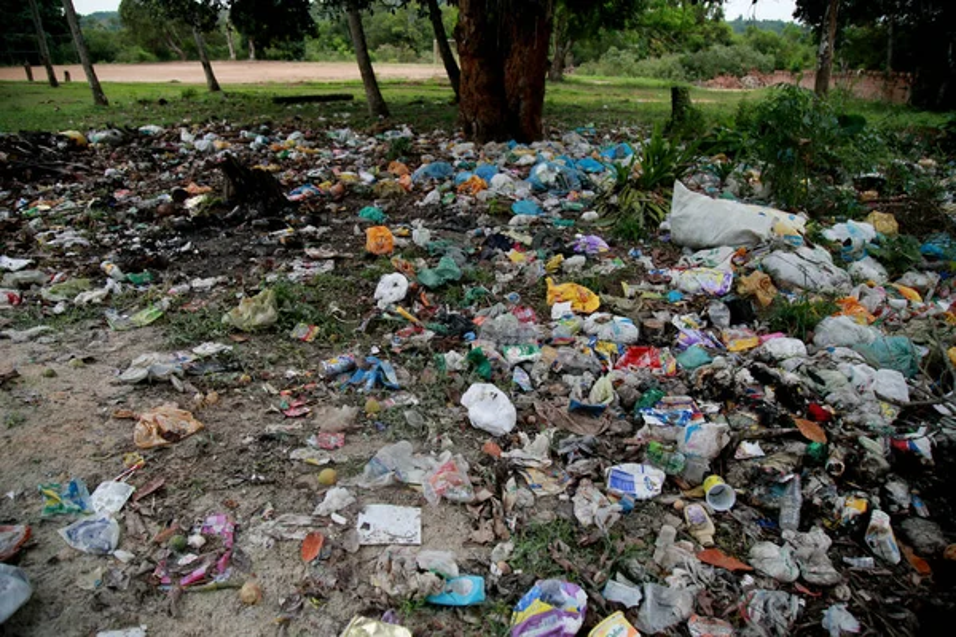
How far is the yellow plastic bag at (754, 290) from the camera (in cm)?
381.1
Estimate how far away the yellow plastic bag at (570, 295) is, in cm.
387.9
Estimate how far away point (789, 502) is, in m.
2.321
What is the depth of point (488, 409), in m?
2.787
